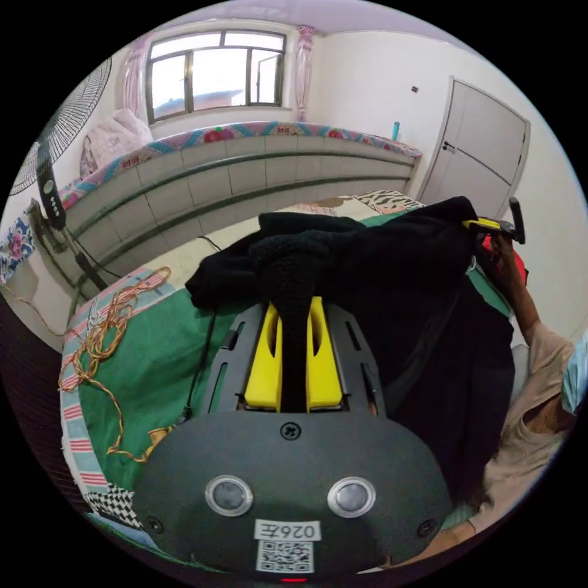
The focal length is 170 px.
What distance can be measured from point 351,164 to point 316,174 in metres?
0.44

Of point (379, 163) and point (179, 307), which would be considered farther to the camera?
point (379, 163)

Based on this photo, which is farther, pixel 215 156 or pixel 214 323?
pixel 215 156

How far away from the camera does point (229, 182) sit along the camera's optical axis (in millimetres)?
846

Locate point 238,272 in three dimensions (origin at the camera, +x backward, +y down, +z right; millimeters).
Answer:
(-355, -58, -126)

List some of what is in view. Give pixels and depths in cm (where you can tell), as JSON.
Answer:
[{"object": "green bed cover", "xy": [153, 349], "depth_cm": 29.3}, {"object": "black jacket", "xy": [367, 269]}]

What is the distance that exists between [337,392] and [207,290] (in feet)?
1.15

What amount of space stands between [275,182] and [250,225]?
67.5cm

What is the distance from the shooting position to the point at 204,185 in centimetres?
76.9

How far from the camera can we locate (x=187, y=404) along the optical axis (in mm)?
253

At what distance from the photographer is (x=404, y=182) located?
198.3 centimetres

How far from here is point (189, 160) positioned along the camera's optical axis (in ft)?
2.01

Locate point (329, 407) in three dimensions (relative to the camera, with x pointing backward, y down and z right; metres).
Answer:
(-0.062, 0.044, 0.013)

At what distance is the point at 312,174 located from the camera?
1.13m

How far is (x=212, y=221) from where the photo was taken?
958 millimetres

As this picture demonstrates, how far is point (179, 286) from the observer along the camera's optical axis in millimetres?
411

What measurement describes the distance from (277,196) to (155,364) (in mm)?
1236

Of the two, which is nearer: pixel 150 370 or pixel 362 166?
pixel 150 370
